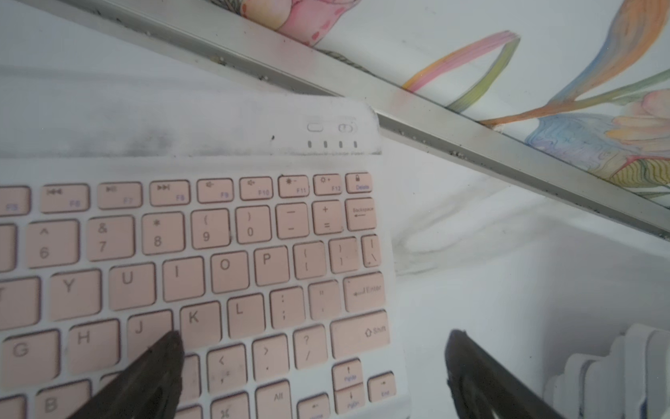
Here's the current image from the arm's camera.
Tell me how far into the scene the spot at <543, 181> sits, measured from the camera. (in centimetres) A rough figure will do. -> I'd estimate 22 centimetres.
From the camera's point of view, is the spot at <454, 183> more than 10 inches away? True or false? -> False
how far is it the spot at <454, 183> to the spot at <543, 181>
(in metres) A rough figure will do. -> roughly 0.11 metres
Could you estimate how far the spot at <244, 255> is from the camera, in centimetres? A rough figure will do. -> I'd say 11 centimetres.
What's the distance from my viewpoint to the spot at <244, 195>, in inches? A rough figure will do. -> Roughly 4 inches.
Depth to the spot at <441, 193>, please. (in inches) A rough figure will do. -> 6 inches from the camera.
